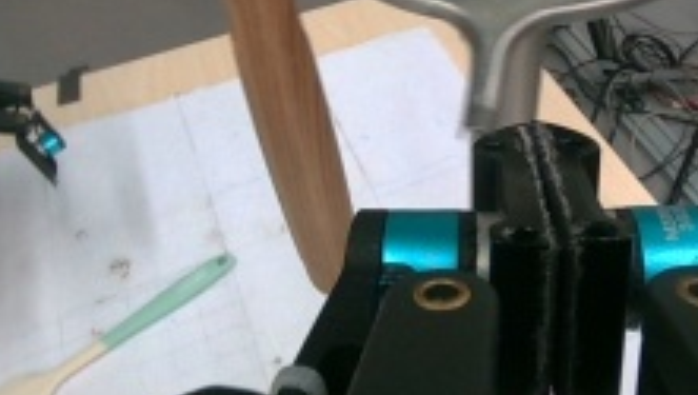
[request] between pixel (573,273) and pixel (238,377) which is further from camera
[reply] Pixel (238,377).
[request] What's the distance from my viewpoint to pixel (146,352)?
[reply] 520 millimetres.
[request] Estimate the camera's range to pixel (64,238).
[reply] 593 millimetres.
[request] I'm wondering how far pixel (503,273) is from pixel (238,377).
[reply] 441 millimetres.
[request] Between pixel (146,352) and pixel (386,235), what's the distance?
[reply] 462 millimetres.
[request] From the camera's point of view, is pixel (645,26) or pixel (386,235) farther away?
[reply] Pixel (645,26).
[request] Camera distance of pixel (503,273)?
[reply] 81 millimetres.
